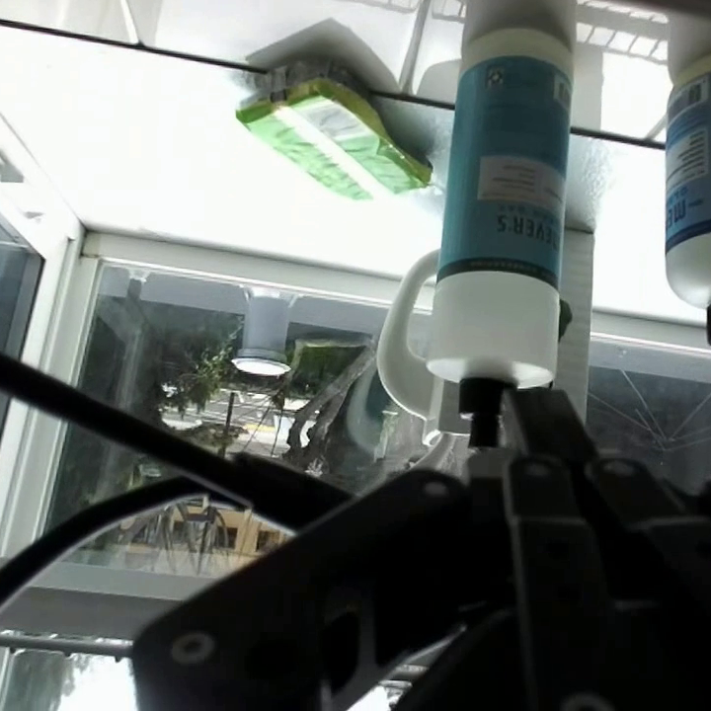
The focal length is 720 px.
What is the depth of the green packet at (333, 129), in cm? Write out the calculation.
Real span ≈ 12.2 cm
Edge pixels: (263, 76), (415, 190)
Span in pixels = sqrt((415 - 263)^2 + (190 - 76)^2) = 190 px
Depth = focal length * real span / span in pixels = 720 * 12.2 / 190 = 46.2 cm
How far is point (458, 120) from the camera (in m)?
0.362
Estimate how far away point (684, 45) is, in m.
0.358
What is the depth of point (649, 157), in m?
0.457
